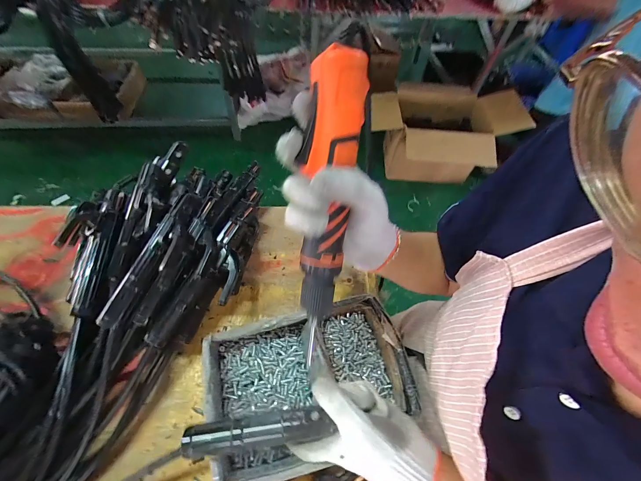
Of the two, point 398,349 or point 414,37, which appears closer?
point 398,349

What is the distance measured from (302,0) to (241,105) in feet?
2.145

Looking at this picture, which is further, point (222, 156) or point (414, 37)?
point (414, 37)

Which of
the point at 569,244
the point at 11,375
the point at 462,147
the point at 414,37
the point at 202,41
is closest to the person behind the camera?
the point at 569,244

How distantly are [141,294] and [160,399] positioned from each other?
0.153 metres

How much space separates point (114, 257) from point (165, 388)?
200mm

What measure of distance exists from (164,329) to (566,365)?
0.410 m

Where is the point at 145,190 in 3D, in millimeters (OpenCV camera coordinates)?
(-267, -77, 417)

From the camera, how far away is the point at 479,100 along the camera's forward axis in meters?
1.494

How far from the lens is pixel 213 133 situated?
176.2cm

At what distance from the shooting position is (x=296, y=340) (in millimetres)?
417

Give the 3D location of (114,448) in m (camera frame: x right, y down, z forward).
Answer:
(-0.262, 0.263, 0.348)

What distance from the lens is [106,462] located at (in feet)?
1.113

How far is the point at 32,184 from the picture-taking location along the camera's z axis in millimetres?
1507

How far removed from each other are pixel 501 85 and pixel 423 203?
1.146m

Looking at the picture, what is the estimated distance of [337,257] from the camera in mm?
243

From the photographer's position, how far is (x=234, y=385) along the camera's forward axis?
1.235 feet

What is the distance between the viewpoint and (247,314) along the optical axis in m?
0.453

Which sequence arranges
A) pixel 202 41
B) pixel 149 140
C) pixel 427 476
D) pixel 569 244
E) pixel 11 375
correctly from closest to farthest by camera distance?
1. pixel 569 244
2. pixel 427 476
3. pixel 11 375
4. pixel 202 41
5. pixel 149 140

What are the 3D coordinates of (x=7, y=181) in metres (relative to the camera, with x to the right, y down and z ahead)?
(-1.636, -0.309, 1.433)

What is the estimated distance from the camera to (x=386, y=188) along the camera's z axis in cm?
159.5

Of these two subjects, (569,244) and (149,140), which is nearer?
(569,244)

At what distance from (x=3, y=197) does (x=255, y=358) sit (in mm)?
1897
